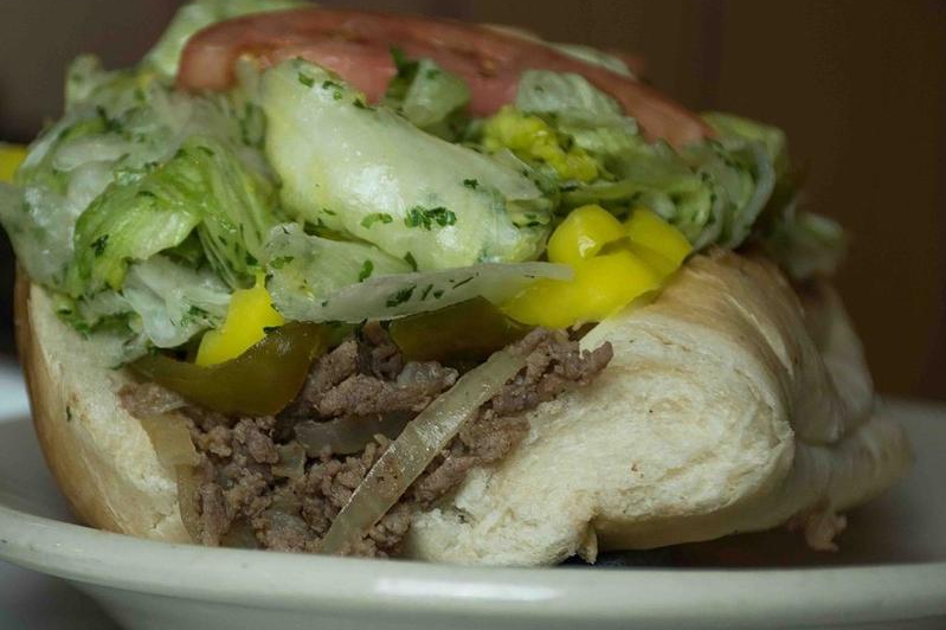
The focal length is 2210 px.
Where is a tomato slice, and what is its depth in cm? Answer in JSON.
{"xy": [419, 42], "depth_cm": 31.8}
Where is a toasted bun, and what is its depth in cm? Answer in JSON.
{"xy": [591, 451], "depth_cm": 27.0}
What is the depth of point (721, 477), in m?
0.267
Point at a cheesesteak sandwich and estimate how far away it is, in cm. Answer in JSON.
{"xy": [425, 296], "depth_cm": 26.9}
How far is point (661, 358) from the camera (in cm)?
27.2
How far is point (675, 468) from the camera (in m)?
0.268
